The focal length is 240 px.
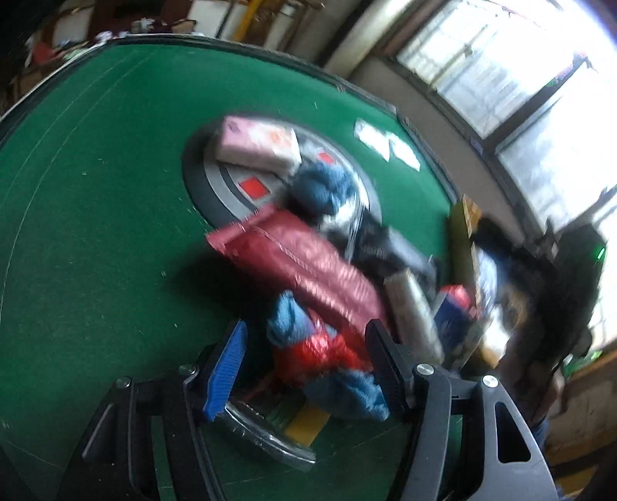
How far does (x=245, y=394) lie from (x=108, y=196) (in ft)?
0.564

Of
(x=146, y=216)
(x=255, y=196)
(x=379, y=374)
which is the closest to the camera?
(x=379, y=374)

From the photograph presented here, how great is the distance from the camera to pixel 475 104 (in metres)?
0.989

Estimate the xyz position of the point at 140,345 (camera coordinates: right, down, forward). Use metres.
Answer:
(-0.096, 0.049, 0.107)

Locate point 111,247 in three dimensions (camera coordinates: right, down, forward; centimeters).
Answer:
(-13.0, -0.9, 12.0)

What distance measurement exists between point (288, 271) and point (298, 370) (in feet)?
0.192

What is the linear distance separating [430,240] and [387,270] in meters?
0.179

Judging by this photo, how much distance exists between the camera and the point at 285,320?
114 millimetres

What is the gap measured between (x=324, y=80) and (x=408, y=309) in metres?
0.565

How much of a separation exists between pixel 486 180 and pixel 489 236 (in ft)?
3.521

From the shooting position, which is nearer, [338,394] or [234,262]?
[338,394]

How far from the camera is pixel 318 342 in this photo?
0.373 ft

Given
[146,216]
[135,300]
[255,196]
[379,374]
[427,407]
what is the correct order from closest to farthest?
[427,407], [379,374], [135,300], [146,216], [255,196]

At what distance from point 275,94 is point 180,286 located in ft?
1.109

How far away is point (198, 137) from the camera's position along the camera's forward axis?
19.8 centimetres

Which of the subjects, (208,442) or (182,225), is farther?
(182,225)

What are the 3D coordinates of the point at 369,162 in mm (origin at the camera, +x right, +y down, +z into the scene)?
(97, -151, 332)

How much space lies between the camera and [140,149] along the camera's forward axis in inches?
6.33

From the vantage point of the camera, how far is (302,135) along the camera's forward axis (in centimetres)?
27.8

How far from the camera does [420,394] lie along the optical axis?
0.064m

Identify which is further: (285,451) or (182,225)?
(182,225)

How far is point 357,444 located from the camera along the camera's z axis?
136mm

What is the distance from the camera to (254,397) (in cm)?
11.2
